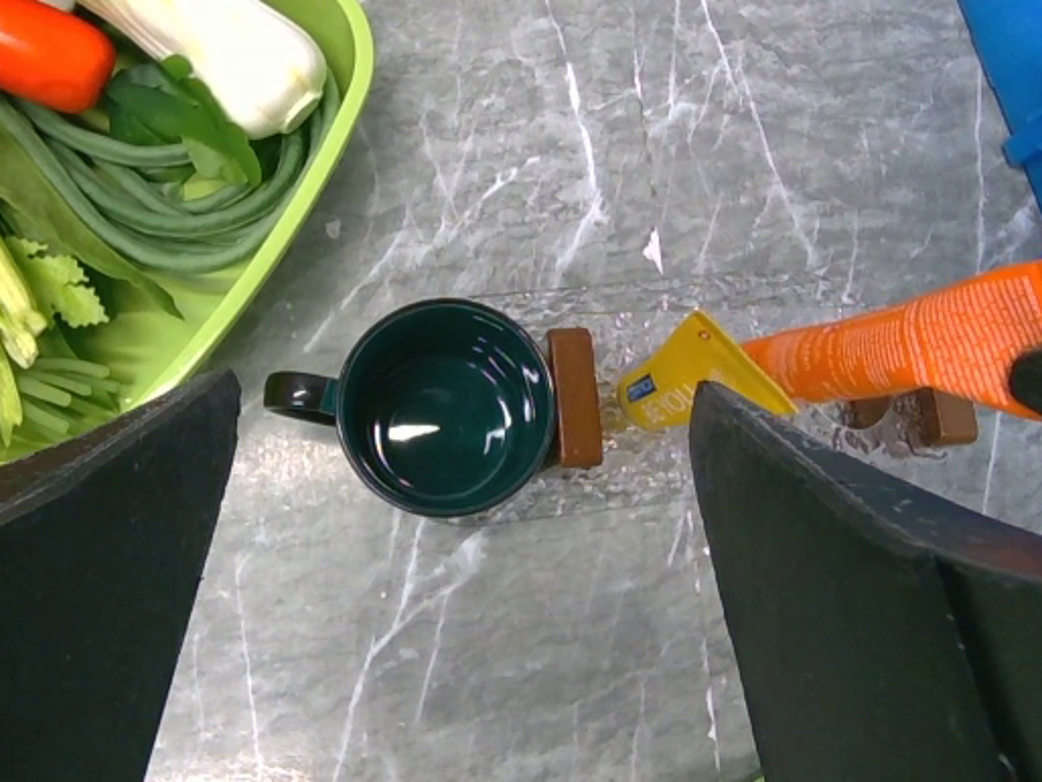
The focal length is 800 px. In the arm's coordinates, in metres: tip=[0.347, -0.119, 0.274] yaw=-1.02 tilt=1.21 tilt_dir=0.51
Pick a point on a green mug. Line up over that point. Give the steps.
Green mug: at (440, 402)
Spot straight below the gripper: (419, 493)
Error right in the picture ≈ 0.010 m
Error up in the picture ≈ 0.048 m
Picture right, in the arm's axes = (cos(yaw), sin(yaw)) = (cos(-1.02), sin(-1.02)) = (0.523, -0.852)
Picture up, in the arm's axes = (-sin(yaw), cos(yaw)) = (0.852, 0.523)
Move = error right × picture right + error up × picture up = 0.010 × (0.523, -0.852) + 0.048 × (0.852, 0.523) = (0.046, 0.017) m
Goal = tip + move = (0.347, -0.119) + (0.046, 0.017) = (0.393, -0.102) m
Distance to move = √(0.046² + 0.017²) = 0.049 m
Lined up already (within 0.02 m)? 0.049 ≥ 0.02, so no
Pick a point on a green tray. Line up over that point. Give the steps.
Green tray: at (153, 347)
Spot straight below the gripper: (419, 493)
Error right in the picture ≈ -0.135 m
Error up in the picture ≈ 0.071 m
Picture right, in the arm's axes = (cos(yaw), sin(yaw)) = (cos(-1.02), sin(-1.02)) = (0.523, -0.852)
Picture up, in the arm's axes = (-sin(yaw), cos(yaw)) = (0.852, 0.523)
Move = error right × picture right + error up × picture up = -0.135 × (0.523, -0.852) + 0.071 × (0.852, 0.523) = (-0.010, 0.152) m
Goal = tip + move = (0.347, -0.119) + (-0.010, 0.152) = (0.337, 0.033) m
Distance to move = √((-0.010)² + 0.152²) = 0.152 m
Lined up already (within 0.02 m)? 0.152 ≥ 0.02, so no
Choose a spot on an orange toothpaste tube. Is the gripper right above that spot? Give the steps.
Orange toothpaste tube: at (953, 341)
Spot straight below the gripper: (419, 493)
Error right in the picture ≈ 0.148 m
Error up in the picture ≈ 0.034 m
Picture right, in the arm's axes = (cos(yaw), sin(yaw)) = (cos(-1.02), sin(-1.02)) = (0.523, -0.852)
Picture up, in the arm's axes = (-sin(yaw), cos(yaw)) = (0.852, 0.523)
Move = error right × picture right + error up × picture up = 0.148 × (0.523, -0.852) + 0.034 × (0.852, 0.523) = (0.106, -0.108) m
Goal = tip + move = (0.347, -0.119) + (0.106, -0.108) = (0.453, -0.227) m
Distance to move = √(0.106² + (-0.108)²) = 0.151 m
Lined up (within 0.02 m)? 0.151 ≥ 0.02, so no
